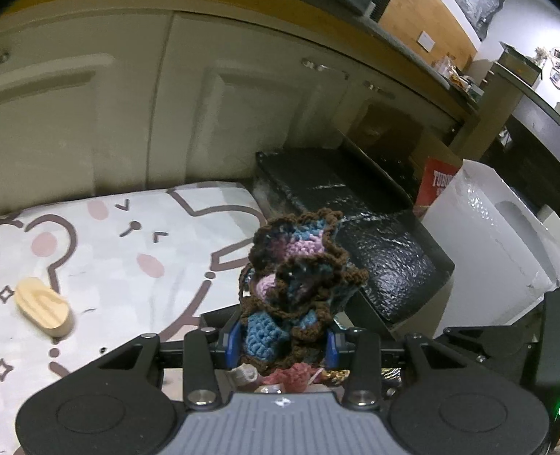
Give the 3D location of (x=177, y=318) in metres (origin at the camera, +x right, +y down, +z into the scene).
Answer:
(-0.118, 0.103, 0.284)

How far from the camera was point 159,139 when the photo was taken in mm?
374

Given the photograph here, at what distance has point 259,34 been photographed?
319 millimetres

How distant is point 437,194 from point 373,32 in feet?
1.247

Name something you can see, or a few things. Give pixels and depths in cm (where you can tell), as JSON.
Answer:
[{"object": "white container", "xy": [494, 244], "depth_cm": 40.7}, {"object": "patterned cartoon mat", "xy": [137, 251], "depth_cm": 33.0}, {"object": "black textured lid", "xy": [356, 222], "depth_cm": 40.4}, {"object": "wooden oval block", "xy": [43, 306]}]

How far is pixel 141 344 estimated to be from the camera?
84mm

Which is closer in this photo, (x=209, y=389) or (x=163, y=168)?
(x=209, y=389)

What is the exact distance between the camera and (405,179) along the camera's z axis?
24.63 inches

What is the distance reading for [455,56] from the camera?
1.232m

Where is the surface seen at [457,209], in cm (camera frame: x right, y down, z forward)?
(36.7, -4.6, 47.5)

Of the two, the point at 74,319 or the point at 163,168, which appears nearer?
the point at 74,319

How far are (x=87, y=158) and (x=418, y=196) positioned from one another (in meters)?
0.593

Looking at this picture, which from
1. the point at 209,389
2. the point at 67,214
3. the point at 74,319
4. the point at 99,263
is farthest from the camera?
the point at 67,214

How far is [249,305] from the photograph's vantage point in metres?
0.127

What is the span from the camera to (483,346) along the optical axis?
6.36 inches

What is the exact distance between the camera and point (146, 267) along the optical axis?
319 millimetres

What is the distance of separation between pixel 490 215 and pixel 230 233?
49.3cm

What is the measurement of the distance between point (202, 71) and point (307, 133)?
0.261 meters
